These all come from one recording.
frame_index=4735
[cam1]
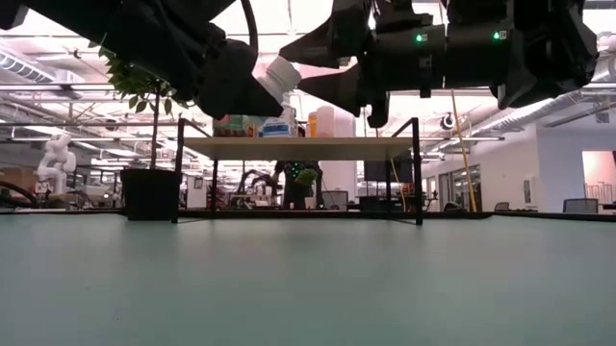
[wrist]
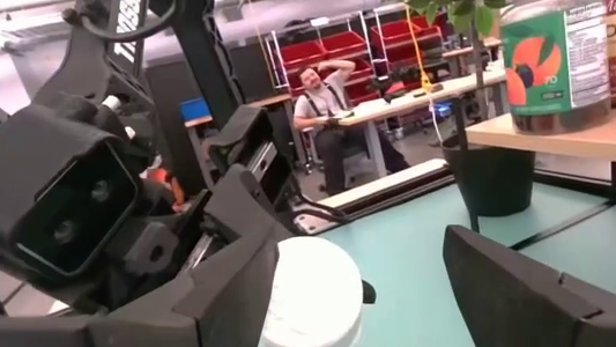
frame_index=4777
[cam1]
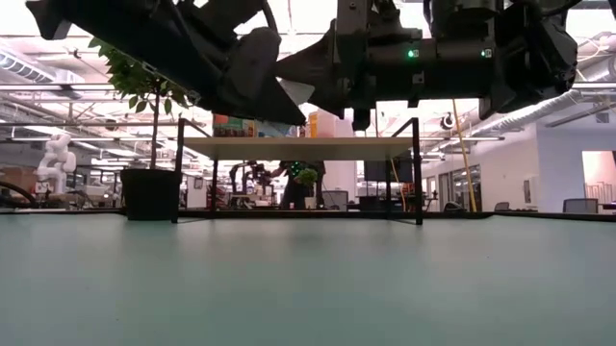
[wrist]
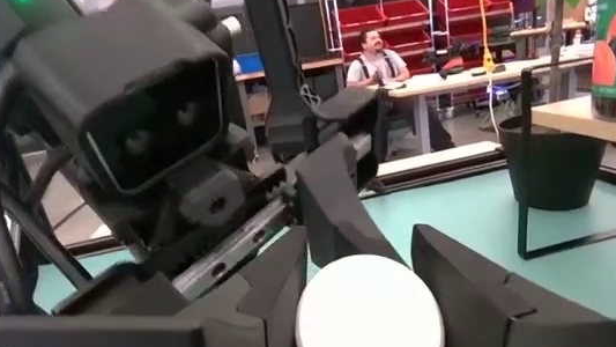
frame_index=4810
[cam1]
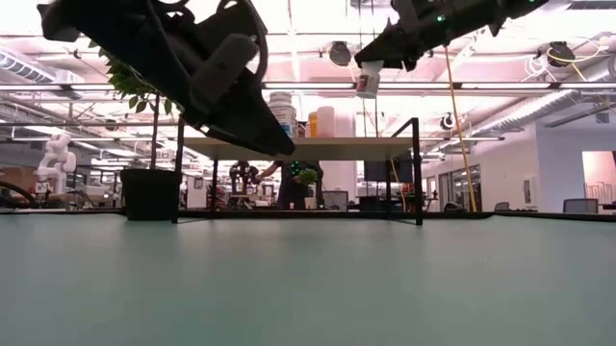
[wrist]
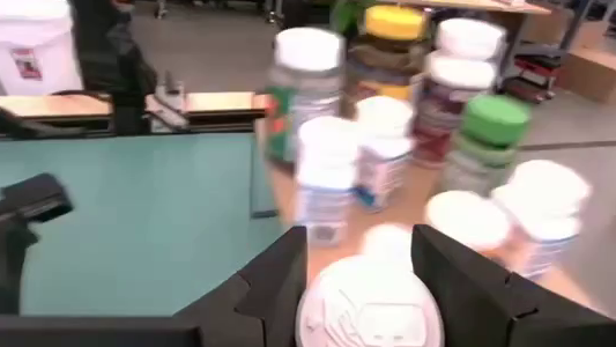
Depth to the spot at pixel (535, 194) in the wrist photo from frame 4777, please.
Approximately 1.4 ft
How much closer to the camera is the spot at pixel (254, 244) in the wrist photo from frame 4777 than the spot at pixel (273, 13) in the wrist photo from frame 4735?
14.2 ft
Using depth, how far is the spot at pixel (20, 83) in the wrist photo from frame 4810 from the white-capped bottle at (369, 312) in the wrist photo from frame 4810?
Approximately 8.3 ft
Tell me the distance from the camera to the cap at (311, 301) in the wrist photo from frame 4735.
Approximately 0.3 ft
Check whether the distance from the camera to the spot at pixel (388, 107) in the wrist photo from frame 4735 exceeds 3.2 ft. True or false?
True
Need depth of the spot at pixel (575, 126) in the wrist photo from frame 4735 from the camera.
Approximately 0.8 ft
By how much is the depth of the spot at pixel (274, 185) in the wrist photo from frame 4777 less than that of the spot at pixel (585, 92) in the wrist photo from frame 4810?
10.1 ft
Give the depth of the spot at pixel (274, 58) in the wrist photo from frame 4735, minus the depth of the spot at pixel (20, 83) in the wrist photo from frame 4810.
7.5 ft
